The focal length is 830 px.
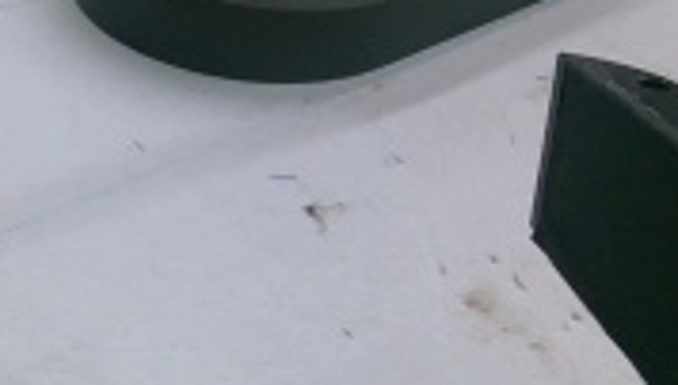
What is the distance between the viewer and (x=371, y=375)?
21.3cm

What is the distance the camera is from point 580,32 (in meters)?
0.40

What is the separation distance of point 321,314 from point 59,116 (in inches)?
4.43

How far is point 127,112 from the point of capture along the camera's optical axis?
27.5cm

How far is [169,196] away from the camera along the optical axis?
24.6 centimetres

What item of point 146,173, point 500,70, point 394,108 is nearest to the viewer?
point 146,173

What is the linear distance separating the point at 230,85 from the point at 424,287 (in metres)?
0.11

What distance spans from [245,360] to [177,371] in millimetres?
17

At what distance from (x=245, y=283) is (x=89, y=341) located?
4.6 centimetres

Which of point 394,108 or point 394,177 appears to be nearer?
point 394,177

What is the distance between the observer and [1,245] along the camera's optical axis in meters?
0.22

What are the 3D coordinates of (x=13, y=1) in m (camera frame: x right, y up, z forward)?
(-0.133, 0.077, 0.317)

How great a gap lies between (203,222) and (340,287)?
0.04 meters

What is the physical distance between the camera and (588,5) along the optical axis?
0.42m

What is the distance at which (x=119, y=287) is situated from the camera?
0.21m

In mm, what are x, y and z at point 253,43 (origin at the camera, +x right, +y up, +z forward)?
(-31, 53, 291)

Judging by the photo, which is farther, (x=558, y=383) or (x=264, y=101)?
(x=264, y=101)

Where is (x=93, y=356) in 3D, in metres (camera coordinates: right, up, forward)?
(-0.059, -0.040, 0.197)

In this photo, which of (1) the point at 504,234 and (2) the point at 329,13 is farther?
(2) the point at 329,13

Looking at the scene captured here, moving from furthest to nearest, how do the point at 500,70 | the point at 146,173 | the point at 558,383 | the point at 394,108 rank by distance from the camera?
1. the point at 500,70
2. the point at 394,108
3. the point at 146,173
4. the point at 558,383

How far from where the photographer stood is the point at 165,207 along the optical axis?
24.2 centimetres

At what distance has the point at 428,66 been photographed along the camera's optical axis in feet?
1.11

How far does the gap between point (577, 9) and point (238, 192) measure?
0.23m
